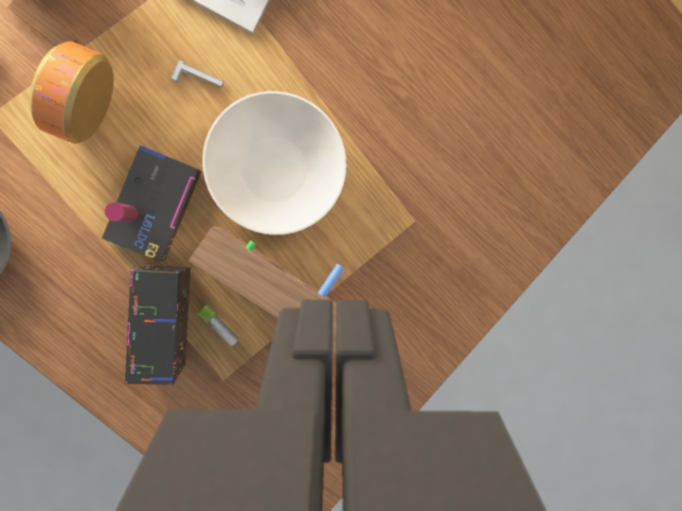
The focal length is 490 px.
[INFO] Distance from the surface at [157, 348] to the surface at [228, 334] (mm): 82 mm
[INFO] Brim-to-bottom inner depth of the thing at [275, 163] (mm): 45 mm
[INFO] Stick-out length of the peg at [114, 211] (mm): 49 mm
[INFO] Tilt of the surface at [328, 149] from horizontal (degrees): 50 degrees
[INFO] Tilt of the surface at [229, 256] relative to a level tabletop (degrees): 0 degrees
